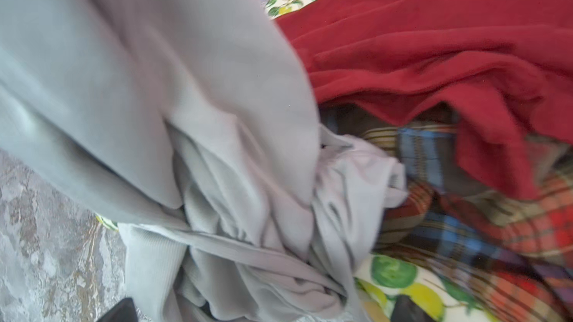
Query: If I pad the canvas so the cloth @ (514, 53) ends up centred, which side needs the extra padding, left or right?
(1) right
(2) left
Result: (1) right
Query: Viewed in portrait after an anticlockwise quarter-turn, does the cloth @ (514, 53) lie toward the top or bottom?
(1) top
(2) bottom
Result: (1) top
